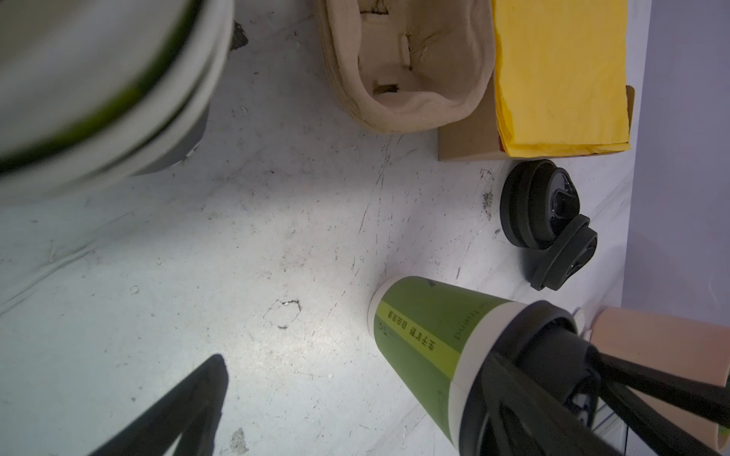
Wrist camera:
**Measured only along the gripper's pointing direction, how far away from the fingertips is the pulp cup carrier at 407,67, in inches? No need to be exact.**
roughly 6 inches

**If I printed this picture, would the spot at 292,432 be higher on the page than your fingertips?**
no

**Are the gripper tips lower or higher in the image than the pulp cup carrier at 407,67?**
lower

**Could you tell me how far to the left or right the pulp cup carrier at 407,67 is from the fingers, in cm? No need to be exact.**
right by 4 centimetres

